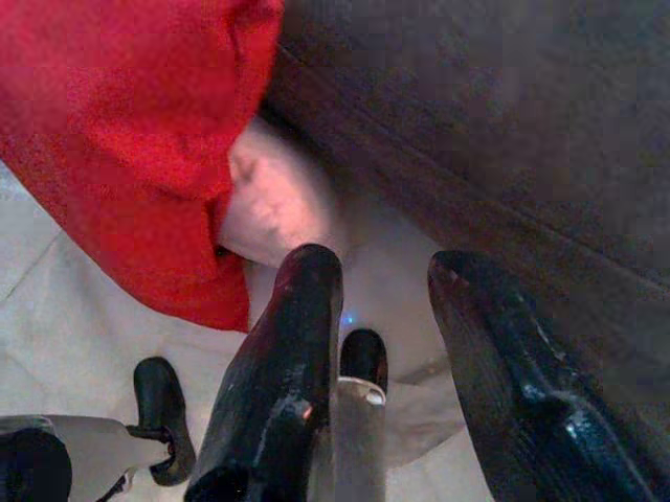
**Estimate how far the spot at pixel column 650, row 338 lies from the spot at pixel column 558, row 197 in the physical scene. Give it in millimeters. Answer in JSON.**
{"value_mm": 104}

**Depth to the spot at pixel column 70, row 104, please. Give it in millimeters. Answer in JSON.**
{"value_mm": 202}

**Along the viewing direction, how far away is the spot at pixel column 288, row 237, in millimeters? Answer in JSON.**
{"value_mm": 350}

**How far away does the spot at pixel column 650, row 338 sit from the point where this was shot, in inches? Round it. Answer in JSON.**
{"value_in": 10}

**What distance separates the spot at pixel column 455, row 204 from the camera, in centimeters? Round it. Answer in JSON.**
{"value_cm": 27}

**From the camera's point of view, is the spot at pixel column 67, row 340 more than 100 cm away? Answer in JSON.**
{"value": false}

